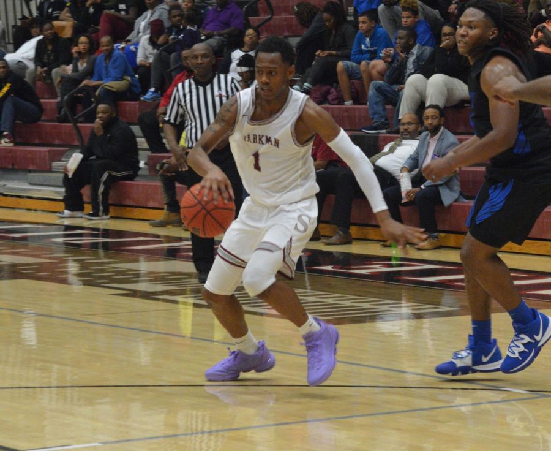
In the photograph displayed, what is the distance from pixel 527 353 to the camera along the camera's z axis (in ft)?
17.1

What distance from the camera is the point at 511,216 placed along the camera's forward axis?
5094 mm

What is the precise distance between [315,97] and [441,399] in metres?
9.37

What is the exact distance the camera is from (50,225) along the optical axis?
13.5 m

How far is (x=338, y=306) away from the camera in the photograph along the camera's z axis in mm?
7691

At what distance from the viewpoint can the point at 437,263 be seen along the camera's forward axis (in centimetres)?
1009

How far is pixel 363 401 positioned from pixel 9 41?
58.0ft

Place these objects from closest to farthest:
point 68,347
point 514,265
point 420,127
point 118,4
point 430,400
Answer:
point 430,400 → point 68,347 → point 514,265 → point 420,127 → point 118,4

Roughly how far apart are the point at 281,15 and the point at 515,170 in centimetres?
1255

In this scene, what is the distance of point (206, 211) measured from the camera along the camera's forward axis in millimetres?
5320

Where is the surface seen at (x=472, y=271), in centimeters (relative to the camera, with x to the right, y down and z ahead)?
(96, 22, 521)

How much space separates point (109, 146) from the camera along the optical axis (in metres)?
14.1

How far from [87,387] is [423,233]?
5.72 feet

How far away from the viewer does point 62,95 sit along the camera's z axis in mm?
16859

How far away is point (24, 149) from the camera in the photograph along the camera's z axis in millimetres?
16672

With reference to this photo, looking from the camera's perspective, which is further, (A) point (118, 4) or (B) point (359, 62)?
(A) point (118, 4)

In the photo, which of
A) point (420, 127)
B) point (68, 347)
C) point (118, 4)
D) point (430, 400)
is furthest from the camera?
point (118, 4)

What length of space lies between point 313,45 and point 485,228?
9.69 m

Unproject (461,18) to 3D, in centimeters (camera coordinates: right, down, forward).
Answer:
(91, -100, 519)

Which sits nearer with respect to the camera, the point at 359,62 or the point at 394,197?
the point at 394,197

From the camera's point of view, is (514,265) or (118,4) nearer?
(514,265)

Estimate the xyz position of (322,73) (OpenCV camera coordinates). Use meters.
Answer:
(0.61, -1.96, 13.84)

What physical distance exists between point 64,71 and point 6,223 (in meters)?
4.33
